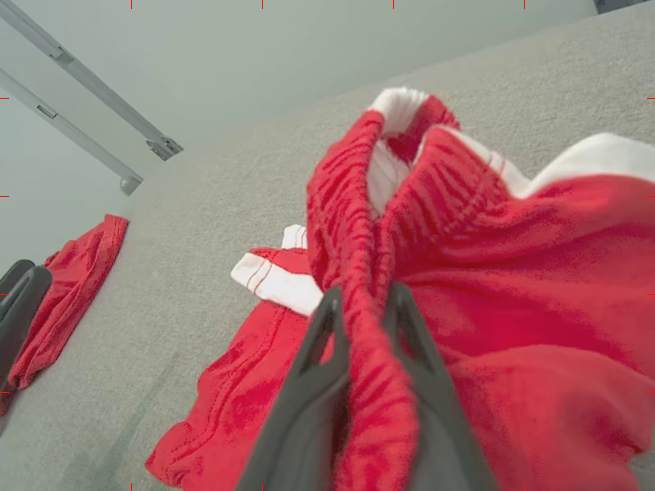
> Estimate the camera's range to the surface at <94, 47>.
101.9 cm.
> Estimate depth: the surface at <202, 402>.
25.3 cm.
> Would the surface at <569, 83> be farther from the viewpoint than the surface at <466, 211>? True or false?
True.
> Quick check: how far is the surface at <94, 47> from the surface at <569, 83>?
101.1 cm.
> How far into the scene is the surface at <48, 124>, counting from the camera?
104.8 cm.
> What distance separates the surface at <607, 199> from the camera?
12.2 cm.
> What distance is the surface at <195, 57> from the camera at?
91.5 cm.
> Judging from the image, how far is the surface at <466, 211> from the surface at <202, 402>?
18.5 cm.
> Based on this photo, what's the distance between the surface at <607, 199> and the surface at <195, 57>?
91.0 cm.
